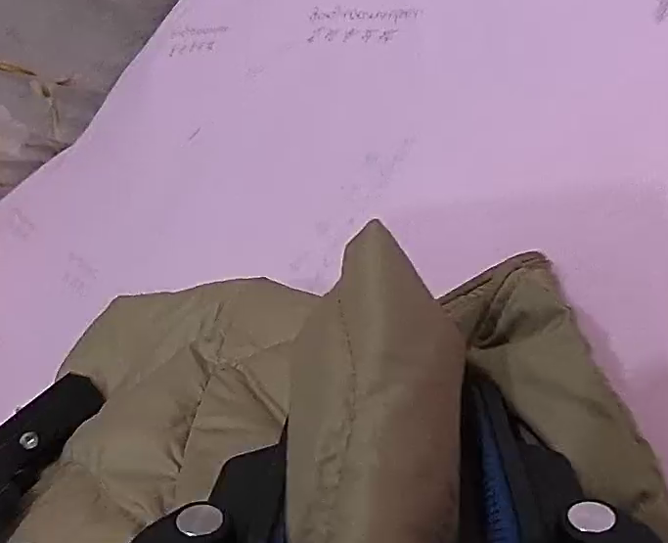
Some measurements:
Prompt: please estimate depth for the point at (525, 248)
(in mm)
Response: 158 millimeters or so.

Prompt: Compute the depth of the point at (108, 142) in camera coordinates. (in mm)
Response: 599 millimeters from the camera.

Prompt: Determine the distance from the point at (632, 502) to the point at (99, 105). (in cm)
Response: About 77.0 centimeters.

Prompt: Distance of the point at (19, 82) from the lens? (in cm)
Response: Its depth is about 66.6 centimeters.

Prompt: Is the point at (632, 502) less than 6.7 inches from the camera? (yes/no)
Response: Yes.

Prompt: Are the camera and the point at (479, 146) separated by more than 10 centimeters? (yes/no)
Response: Yes.

